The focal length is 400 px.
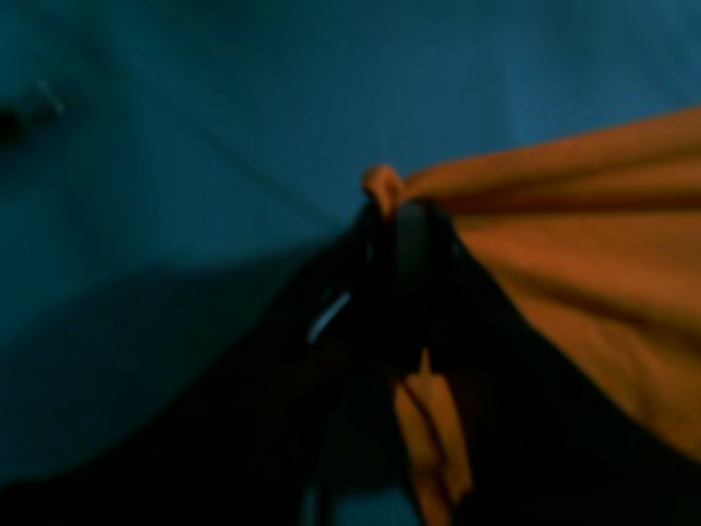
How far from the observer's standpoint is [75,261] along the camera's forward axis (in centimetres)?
12.8

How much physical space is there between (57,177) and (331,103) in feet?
0.281

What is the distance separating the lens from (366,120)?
14.6 cm

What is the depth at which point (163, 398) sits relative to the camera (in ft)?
0.433

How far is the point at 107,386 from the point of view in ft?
0.423

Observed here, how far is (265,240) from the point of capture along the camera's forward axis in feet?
0.454

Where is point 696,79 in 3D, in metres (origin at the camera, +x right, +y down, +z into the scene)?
(0.175, -0.093, 0.179)

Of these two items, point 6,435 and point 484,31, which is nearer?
point 6,435

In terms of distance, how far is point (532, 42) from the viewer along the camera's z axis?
0.524 ft

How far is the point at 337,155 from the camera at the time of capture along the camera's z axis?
0.143m

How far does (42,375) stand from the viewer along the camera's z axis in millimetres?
126

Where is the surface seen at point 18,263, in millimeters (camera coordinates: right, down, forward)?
(-93, 0, 125)

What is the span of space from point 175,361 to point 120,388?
0.017 metres

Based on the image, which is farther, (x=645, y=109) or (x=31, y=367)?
(x=645, y=109)

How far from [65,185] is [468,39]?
14.8cm

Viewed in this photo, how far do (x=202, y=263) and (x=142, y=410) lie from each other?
4.8 centimetres
